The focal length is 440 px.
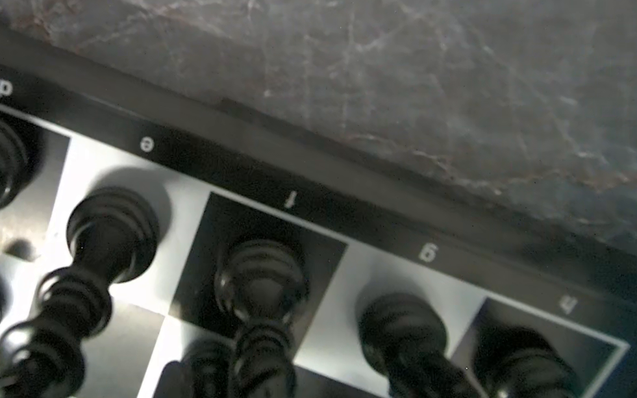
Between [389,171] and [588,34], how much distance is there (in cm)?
5.0

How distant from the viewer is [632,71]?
0.113 m

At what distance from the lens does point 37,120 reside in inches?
3.11

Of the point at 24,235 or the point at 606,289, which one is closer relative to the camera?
the point at 24,235

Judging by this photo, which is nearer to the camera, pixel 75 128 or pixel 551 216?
pixel 75 128

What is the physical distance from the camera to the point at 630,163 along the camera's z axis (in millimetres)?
121

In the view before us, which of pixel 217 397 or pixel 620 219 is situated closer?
pixel 217 397

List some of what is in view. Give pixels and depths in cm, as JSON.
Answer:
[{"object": "black pawn", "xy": [207, 361], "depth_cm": 10.1}]

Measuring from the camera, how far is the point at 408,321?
3.94 inches

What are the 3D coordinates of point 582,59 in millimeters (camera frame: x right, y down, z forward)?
(56, -30, 110)

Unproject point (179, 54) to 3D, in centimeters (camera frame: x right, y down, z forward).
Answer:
(-3.2, -3.1, 9.5)

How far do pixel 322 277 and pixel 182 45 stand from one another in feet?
0.191

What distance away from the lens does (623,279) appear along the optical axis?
0.115 metres

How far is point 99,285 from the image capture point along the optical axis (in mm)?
67

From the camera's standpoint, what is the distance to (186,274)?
0.097 meters

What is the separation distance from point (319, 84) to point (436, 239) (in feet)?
0.130

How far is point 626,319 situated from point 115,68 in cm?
12.3

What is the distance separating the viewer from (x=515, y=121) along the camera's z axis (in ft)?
0.372
